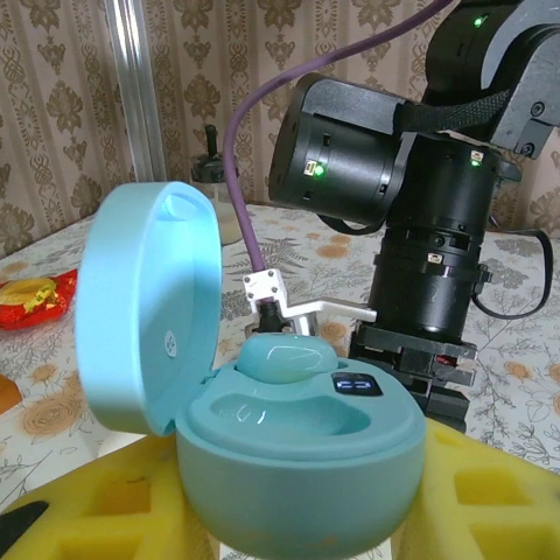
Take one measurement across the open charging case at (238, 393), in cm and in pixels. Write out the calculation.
Physical size ≈ 5.5 cm
Opposite edges: (85, 246), (387, 536)
Size in the image = sqrt((387 - 85)^2 + (536 - 246)^2) = 419 px
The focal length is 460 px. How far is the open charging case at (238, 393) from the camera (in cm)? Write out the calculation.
Distance from the camera = focal length * physical size / size in the image = 460 * 5.5 / 419 = 6.0 cm
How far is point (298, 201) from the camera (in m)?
0.231
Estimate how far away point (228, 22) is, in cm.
68.5
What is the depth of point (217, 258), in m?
0.100
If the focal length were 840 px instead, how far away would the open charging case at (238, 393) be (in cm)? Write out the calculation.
Distance from the camera = focal length * physical size / size in the image = 840 * 5.5 / 419 = 11.0 cm
